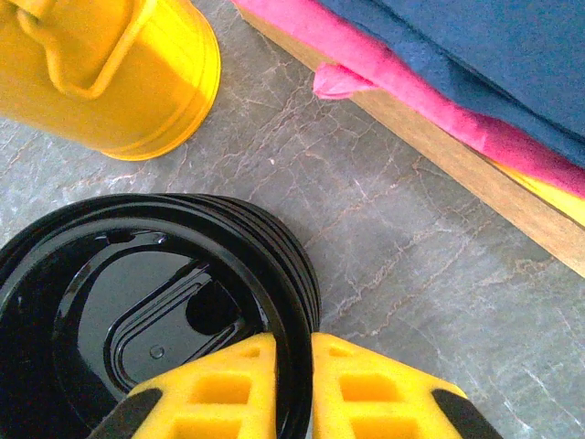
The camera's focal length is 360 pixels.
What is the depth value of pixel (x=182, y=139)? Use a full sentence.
Measured from the camera, pixel (x=182, y=139) is 18.1cm away.
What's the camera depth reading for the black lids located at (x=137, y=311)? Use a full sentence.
In this image, the depth of the black lids located at (x=137, y=311) is roughly 10.6cm.
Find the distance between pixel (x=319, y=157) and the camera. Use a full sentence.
Measured from the camera, pixel (x=319, y=157) is 16.8cm away.
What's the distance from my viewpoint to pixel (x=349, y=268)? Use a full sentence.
In camera coordinates, pixel (x=349, y=268) has a depth of 16.0cm.
